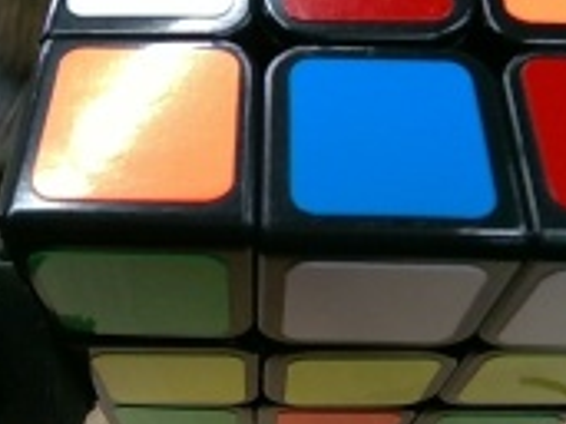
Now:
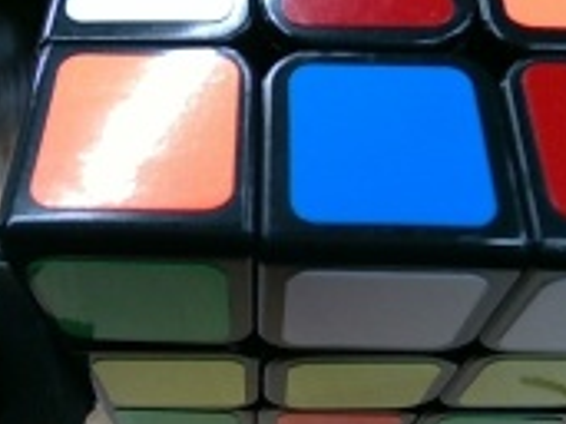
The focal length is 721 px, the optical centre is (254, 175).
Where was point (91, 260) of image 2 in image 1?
on the gripper
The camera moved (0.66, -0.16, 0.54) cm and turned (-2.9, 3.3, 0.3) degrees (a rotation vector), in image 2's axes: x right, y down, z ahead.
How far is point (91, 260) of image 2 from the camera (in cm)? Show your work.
Same point in image 1: it moves with the camera, so can't triangulate
Estimated depth ~ 6.4 cm
